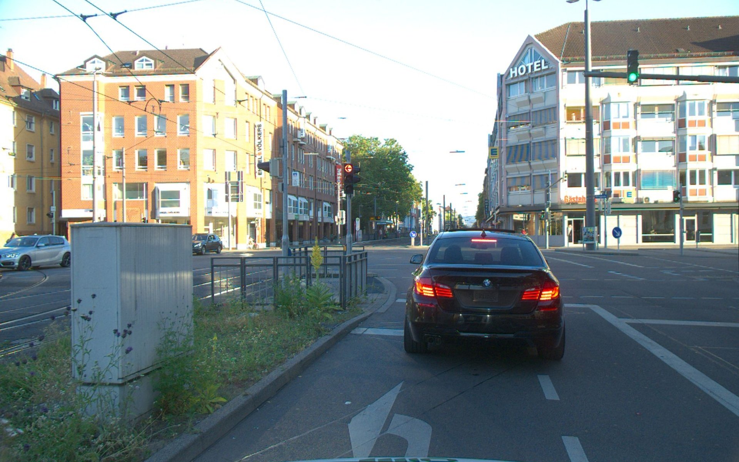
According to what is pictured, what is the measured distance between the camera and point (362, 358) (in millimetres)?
7374

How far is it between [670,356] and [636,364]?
0.72 m

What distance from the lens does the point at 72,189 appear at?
62418 mm

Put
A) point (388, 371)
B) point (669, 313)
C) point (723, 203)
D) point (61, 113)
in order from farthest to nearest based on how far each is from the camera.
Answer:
point (61, 113), point (723, 203), point (669, 313), point (388, 371)

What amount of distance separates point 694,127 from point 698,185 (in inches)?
203

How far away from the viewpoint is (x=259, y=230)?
70337mm

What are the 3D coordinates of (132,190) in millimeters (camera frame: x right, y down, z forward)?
(-26063, -3724, 66784)

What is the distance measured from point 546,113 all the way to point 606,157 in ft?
22.6

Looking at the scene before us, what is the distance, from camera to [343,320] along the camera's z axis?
32.6ft

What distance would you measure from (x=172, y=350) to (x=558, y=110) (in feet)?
189

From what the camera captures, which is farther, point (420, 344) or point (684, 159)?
point (684, 159)

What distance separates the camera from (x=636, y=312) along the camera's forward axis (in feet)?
38.7

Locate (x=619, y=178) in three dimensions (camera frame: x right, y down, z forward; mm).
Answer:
(22911, -4327, 58369)

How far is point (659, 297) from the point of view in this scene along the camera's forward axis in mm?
14230

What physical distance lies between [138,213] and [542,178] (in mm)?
40290

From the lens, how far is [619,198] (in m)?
57.6

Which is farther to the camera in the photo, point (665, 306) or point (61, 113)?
point (61, 113)

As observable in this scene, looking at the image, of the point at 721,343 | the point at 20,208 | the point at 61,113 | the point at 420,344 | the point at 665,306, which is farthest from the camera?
the point at 20,208

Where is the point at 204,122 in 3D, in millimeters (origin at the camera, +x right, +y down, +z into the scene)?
(-17356, -10129, 63084)

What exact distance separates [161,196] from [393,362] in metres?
59.4

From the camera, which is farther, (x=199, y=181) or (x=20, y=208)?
(x=20, y=208)

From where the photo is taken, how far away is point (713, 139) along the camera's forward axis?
189 ft

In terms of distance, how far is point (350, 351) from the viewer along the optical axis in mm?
7776
